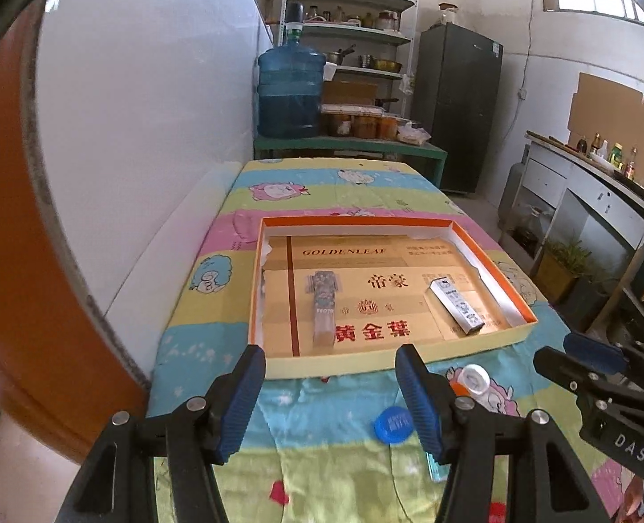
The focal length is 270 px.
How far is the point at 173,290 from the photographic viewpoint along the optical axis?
0.280 m

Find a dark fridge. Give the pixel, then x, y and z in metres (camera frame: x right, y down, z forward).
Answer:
(461,110), at (1.061, -1.194, 1.687)

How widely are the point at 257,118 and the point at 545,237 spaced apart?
4.891 feet

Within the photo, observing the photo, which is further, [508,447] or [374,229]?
[374,229]

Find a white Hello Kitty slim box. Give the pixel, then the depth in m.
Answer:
[454, 304], 0.273 m

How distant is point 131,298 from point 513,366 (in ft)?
1.224

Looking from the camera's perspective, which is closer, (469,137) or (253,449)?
(253,449)

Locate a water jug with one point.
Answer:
(290, 97)

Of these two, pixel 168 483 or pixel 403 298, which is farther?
pixel 403 298

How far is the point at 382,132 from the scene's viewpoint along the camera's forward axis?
1063mm

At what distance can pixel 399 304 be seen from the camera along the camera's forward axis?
0.286m

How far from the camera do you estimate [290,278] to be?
0.305 meters

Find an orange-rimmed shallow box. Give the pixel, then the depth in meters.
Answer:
(486,263), 0.323 meters

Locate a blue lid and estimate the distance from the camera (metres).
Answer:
[393,423], 0.170 metres

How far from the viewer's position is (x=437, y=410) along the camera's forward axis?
0.225 feet

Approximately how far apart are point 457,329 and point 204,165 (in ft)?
1.395

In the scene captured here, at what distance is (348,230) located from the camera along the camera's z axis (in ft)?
1.289

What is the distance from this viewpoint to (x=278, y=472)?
0.146 metres

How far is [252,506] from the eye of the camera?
0.121m

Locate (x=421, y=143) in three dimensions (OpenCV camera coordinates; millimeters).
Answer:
(426, -518, 1053)

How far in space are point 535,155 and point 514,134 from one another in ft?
2.870

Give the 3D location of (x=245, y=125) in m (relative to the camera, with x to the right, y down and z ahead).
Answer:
(-0.237, -0.420, 0.742)

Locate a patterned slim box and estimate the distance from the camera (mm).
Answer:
(323, 302), 256 mm
